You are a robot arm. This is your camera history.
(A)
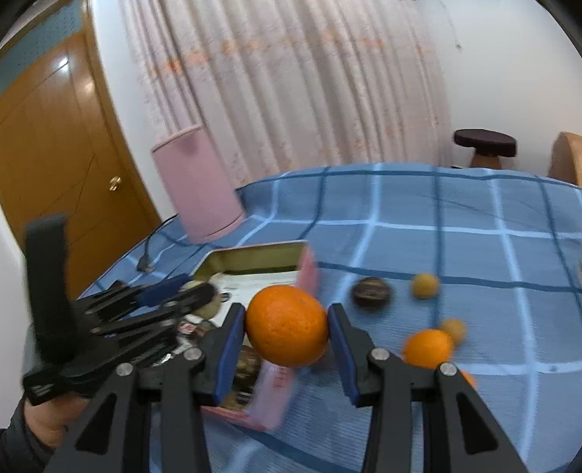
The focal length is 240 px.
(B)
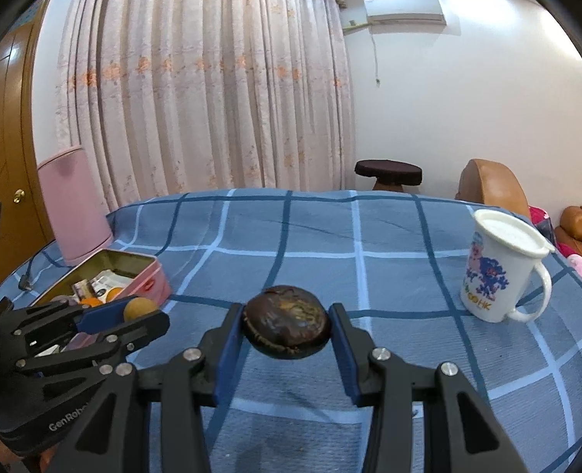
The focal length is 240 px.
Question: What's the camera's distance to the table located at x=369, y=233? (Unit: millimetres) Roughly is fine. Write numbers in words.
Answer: Three hundred twenty-three millimetres.

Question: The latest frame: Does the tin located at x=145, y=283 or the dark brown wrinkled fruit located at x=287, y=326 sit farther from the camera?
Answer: The tin.

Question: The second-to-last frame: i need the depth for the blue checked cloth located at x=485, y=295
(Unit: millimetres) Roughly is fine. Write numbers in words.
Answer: One hundred seventy-six millimetres.

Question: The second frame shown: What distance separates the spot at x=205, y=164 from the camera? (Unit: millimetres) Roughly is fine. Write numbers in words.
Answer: One thousand two hundred seventeen millimetres.

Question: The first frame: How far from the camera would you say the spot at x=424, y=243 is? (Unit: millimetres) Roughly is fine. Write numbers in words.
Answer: Two hundred seventy-six millimetres.

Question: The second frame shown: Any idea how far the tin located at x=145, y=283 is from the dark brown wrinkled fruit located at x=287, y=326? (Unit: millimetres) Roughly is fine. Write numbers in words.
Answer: One hundred ninety-six millimetres.

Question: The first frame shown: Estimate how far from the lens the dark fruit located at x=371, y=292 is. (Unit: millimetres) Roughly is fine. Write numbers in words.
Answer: Two hundred nine millimetres.

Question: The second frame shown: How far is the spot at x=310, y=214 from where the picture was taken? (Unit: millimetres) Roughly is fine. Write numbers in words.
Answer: Three hundred fifty-four millimetres.

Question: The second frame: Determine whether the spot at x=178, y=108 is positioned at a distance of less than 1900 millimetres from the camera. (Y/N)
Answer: Y.

